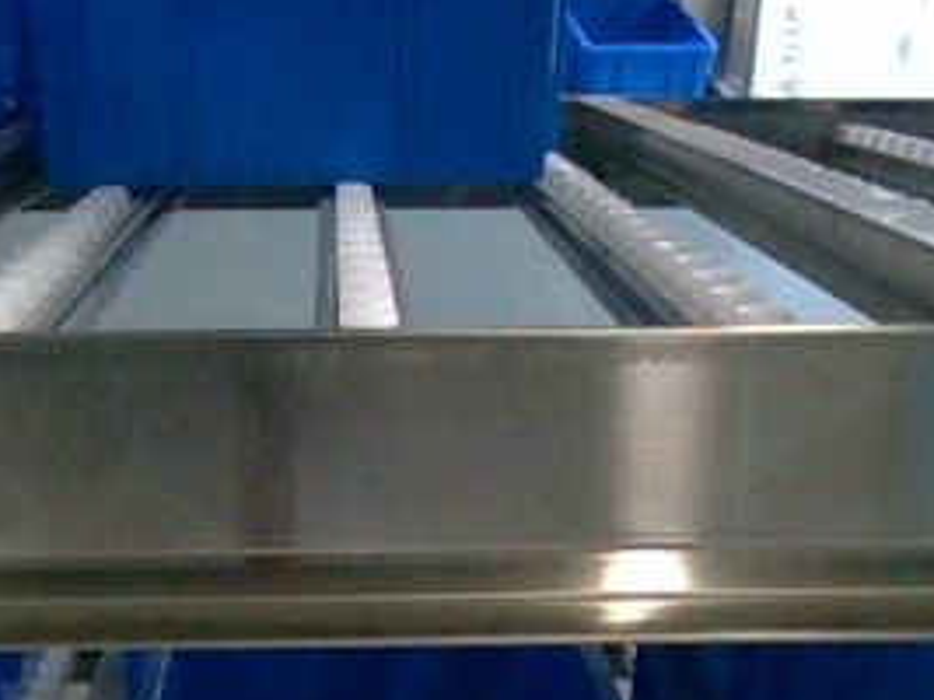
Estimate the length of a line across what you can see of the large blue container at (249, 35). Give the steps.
Physical size ~ 31.7 cm
Edges: (29, 35), (554, 35)
Size in pixels = 554 - 29 = 525 px
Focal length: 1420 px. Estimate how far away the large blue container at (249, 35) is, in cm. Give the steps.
Distance = focal length * physical size / size in pixels = 1420 * 31.7 / 525 = 85.7 cm
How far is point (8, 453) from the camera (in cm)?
40.2
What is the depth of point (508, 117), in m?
0.876
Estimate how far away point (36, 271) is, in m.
0.633
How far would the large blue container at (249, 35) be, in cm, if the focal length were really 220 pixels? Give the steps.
Distance = focal length * physical size / size in pixels = 220 * 31.7 / 525 = 13.3 cm
